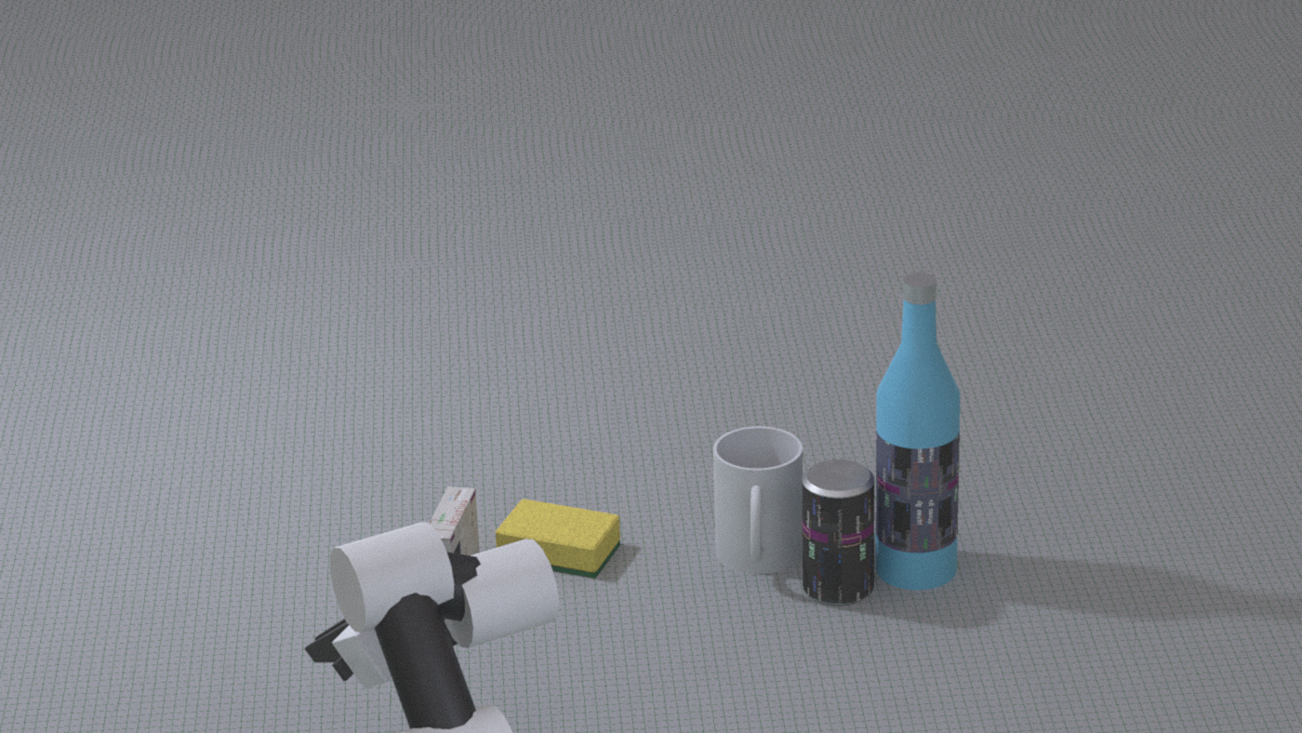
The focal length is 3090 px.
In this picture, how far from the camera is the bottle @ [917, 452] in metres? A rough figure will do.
Somewhere near 2.8 m.

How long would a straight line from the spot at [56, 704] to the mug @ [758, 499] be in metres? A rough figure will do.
It comes to 0.7 m.

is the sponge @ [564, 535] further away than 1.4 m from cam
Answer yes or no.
Yes

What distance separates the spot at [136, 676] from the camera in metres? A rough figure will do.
The spot at [136, 676] sits about 2.8 m away.

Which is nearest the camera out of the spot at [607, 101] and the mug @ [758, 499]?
The mug @ [758, 499] is in front.

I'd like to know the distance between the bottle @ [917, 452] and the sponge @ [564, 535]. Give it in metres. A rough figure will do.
Looks like 0.3 m.

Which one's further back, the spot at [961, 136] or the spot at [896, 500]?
The spot at [961, 136], it's more distant.

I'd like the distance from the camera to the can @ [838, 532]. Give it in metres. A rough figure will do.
The camera is 2.8 m from the can @ [838, 532].

